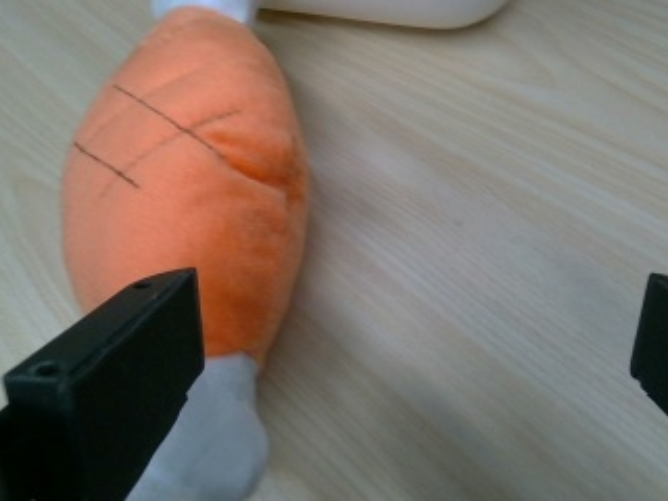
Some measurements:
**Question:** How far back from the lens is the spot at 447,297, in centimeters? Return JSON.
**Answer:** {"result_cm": 14.6}

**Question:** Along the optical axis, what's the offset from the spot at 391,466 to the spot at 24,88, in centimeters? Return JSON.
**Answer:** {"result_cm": 9.3}

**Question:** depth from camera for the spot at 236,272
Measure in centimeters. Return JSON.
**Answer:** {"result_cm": 12.1}

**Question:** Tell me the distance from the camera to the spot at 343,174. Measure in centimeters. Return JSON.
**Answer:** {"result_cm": 17.3}

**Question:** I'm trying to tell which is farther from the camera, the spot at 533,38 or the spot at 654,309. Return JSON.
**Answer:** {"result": "spot at 533,38"}

